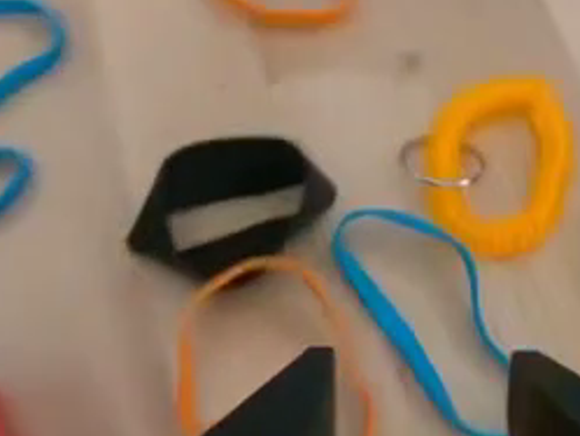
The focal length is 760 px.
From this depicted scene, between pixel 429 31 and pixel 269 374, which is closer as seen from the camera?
pixel 269 374

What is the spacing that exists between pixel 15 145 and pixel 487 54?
14.5cm

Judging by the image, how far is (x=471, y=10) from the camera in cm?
24.1

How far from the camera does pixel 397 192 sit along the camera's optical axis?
215 millimetres

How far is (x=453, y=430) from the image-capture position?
0.612 feet

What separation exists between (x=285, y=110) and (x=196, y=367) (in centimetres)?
8.1

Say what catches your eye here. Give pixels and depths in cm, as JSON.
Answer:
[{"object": "black clip", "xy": [229, 199], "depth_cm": 21.3}]

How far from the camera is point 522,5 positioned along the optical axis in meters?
0.24

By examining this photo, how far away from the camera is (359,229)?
21.1 cm

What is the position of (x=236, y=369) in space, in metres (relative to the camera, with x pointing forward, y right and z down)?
(0.196, -0.013, 0.039)

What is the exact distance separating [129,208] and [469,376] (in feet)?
0.34

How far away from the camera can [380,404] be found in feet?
0.62

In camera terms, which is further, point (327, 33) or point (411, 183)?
point (327, 33)

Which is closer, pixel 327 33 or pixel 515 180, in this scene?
pixel 515 180

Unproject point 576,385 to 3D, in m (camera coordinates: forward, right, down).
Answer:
(0.089, 0.035, 0.021)

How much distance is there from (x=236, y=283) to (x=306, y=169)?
36 millimetres

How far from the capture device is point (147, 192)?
21.8 centimetres

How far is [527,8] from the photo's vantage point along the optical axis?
0.24 m
